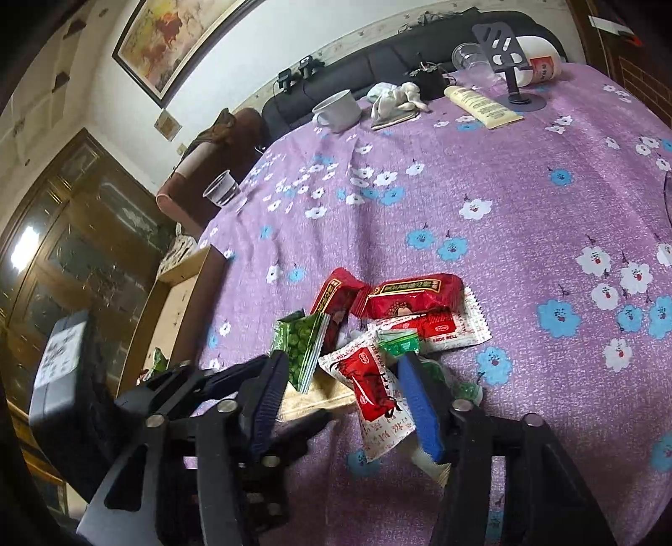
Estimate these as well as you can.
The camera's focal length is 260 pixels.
| distant one of the purple flowered cloth at (504, 176), the white-and-red packet at (374, 391) | the purple flowered cloth |
| the white mug at (338, 108) vs the tube at (482, 105) depth delta | 17 centimeters |
| the plastic cup at (221, 191) or point (345, 503) farther away | the plastic cup at (221, 191) |
| distance from camera to point (247, 98) | 146 centimeters |
